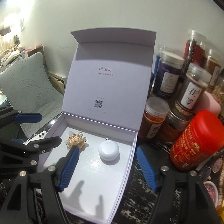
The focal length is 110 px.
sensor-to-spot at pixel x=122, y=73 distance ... 245 mm
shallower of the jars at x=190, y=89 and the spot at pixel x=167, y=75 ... the jars at x=190, y=89
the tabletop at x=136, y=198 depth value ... 181 mm
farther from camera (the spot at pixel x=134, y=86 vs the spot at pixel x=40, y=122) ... the spot at pixel x=40, y=122
